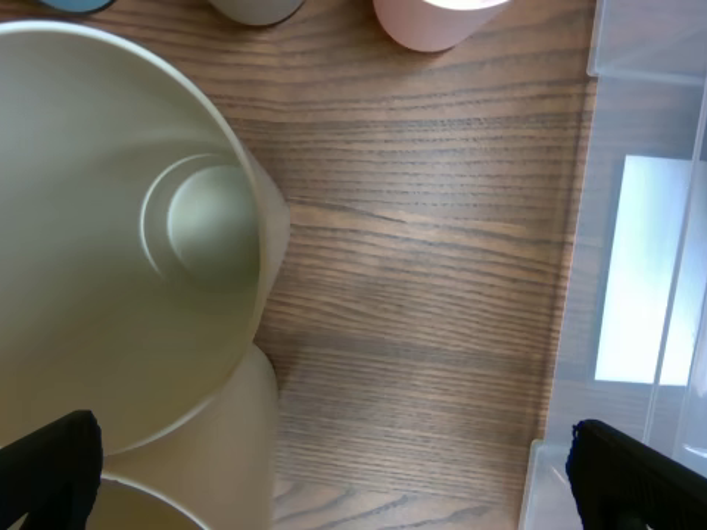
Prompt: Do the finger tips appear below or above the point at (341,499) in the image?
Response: The finger tips appear above the point at (341,499) in the image.

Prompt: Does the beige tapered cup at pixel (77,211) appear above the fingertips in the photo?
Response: Yes.

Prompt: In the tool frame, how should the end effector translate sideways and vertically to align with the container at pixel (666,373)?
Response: Move the gripper 18.5 cm right and 9.9 cm down.

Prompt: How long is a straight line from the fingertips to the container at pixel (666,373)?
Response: 25.4 cm away.

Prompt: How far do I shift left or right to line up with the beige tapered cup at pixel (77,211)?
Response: Something like 9.8 cm left.

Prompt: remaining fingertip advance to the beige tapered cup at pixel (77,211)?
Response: Around 10.0 cm forward.

